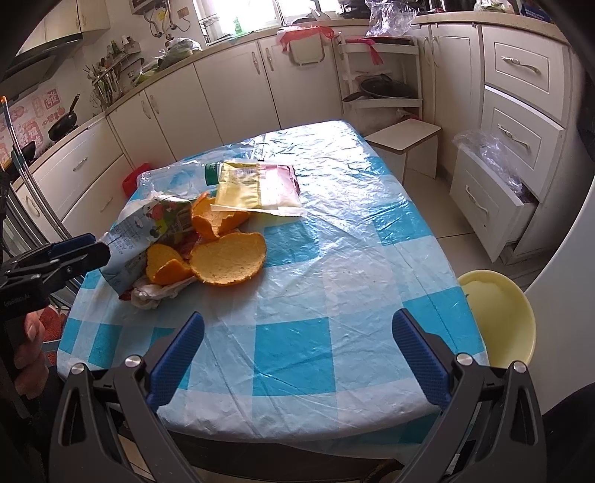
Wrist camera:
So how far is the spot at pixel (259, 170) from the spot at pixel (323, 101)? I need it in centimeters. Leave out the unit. 104.6
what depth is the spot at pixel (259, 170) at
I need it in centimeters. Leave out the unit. 28.8
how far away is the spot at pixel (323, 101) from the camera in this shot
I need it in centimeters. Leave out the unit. 104.6
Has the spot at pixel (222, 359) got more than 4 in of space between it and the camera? yep
